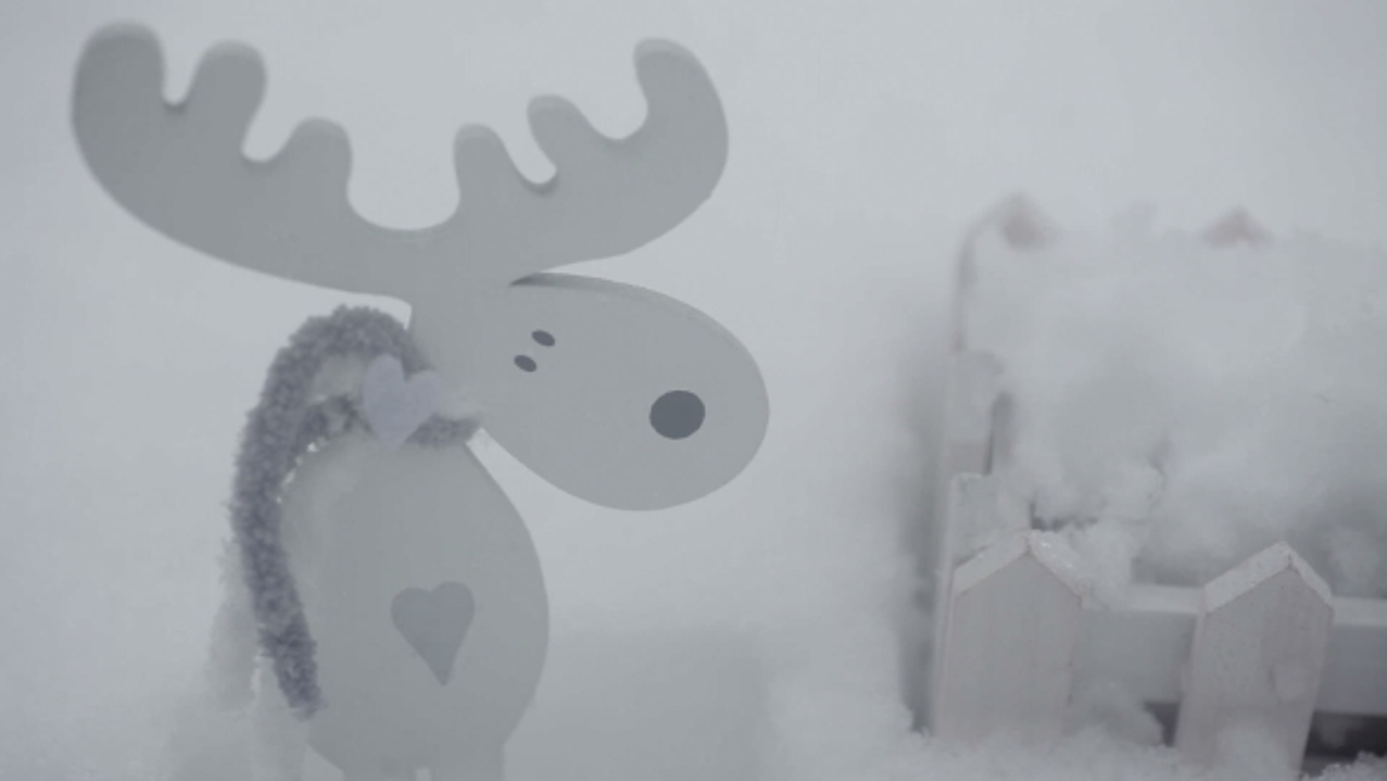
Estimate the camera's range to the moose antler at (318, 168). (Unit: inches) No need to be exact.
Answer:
9 in.
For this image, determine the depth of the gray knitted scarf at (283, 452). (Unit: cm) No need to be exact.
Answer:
25 cm.
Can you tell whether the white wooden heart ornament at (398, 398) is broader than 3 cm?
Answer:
No.
